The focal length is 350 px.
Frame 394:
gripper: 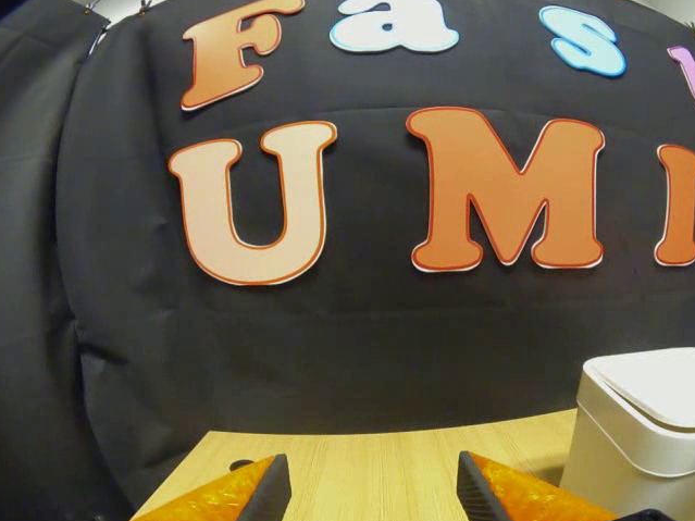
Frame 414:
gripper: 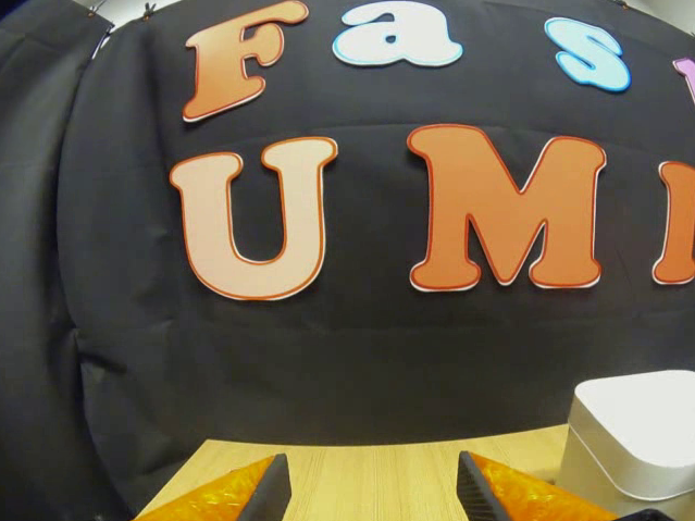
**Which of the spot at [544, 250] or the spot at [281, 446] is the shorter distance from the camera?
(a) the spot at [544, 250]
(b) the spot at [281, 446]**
a

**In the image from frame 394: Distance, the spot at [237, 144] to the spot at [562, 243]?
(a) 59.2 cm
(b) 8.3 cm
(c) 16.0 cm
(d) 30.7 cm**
a

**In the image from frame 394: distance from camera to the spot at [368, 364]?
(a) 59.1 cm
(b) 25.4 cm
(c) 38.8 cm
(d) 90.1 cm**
a

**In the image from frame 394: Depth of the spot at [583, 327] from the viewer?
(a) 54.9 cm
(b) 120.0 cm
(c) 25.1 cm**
a

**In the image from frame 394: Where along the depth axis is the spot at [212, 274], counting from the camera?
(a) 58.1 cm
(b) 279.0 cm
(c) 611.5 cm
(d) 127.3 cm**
a

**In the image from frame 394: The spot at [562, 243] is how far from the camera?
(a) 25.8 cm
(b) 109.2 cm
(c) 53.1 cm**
c

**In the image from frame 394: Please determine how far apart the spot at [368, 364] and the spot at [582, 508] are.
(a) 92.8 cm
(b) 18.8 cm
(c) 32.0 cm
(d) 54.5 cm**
d

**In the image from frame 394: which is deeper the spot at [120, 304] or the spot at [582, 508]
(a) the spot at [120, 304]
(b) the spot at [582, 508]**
a

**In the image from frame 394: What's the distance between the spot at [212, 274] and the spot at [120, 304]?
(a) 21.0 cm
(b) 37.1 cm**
a

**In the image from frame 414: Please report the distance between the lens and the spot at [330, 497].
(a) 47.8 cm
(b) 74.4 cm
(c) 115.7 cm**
a

